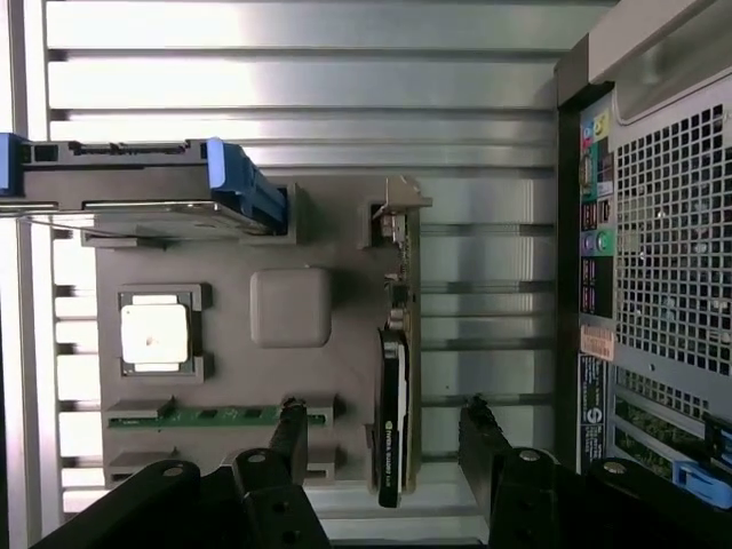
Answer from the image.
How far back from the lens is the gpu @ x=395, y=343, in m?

The depth is 0.234 m.

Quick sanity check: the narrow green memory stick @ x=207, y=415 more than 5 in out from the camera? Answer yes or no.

yes

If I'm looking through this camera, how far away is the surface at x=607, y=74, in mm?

Roughly 242 mm from the viewpoint.

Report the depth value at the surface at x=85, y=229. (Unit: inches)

Its depth is about 9.0 in.

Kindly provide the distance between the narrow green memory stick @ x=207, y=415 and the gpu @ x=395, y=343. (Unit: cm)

14.1 cm or so.

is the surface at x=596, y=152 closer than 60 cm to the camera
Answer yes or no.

yes

